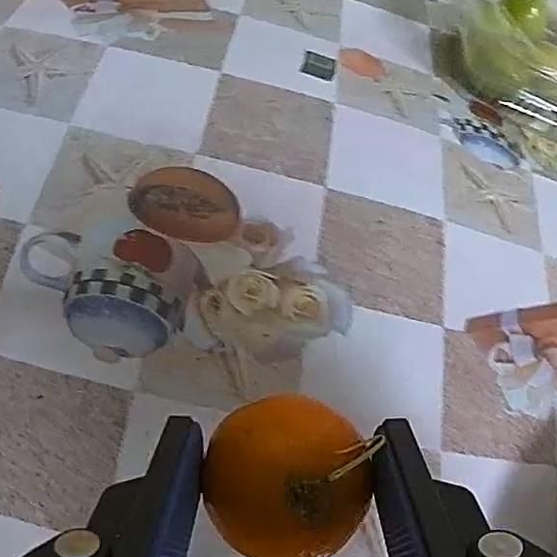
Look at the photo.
Question: Numbering them 1 and 2 from the right in this photo, which gets number 1, the orange fruit at pixel column 272, row 501 or the green fruit at pixel column 525, row 6?
Answer: the green fruit

Question: If the orange fruit at pixel column 272, row 501 should be pushed toward the green fruit at pixel column 525, row 6, do the fingers go on its left or right side in the camera image?
Answer: left

Question: Reading the image line by line, starting at the top like a page of text, which of the orange fruit at pixel column 272, row 501 or the green fruit at pixel column 525, row 6 comes earlier?
Answer: the green fruit

